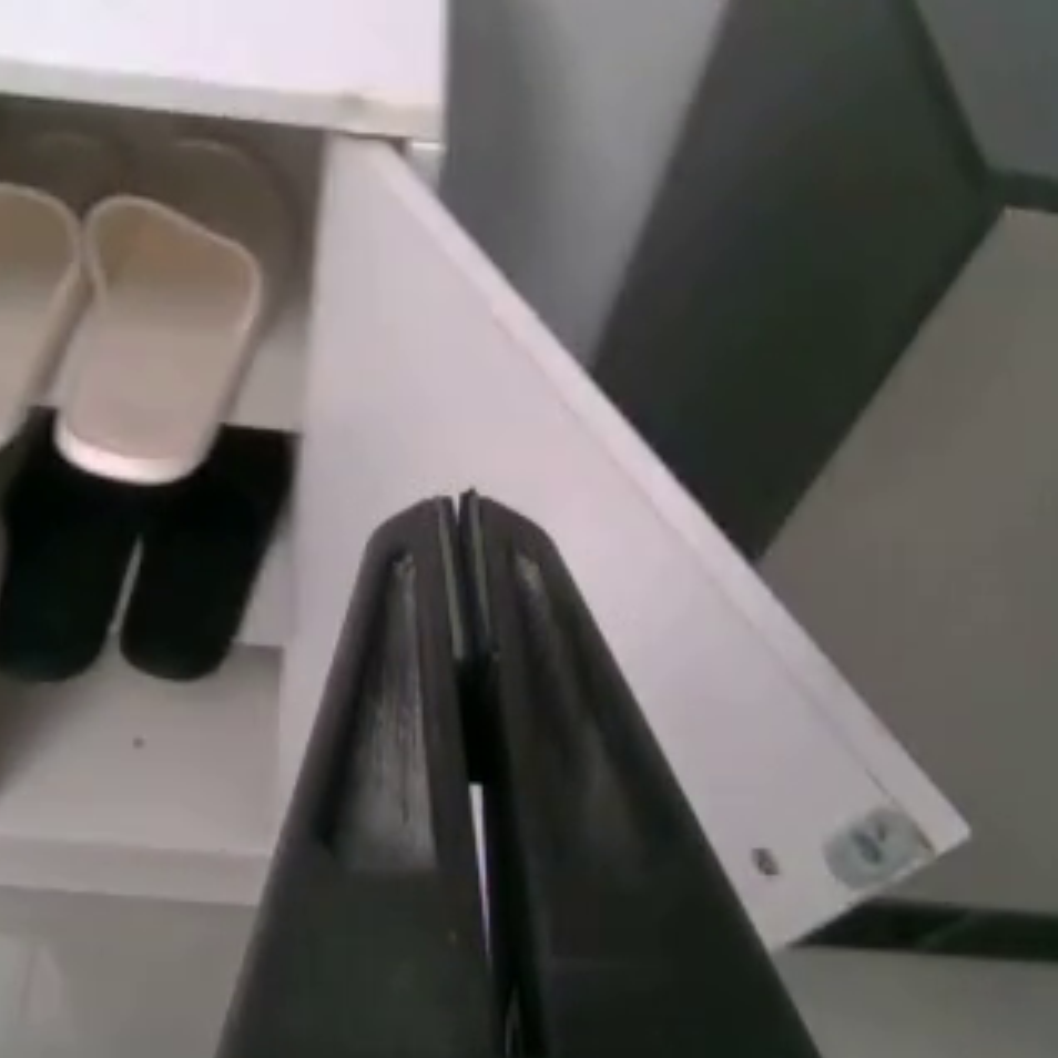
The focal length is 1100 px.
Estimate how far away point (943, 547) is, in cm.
53.9
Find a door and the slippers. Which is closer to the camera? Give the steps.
Door: at (753, 663), depth ≈ 26.3 cm
Slippers: at (158, 347), depth ≈ 57.9 cm
Comparison: 26.3 < 57.9
Closer to the camera: door
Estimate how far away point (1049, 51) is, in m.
0.426
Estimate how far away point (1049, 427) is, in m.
0.468
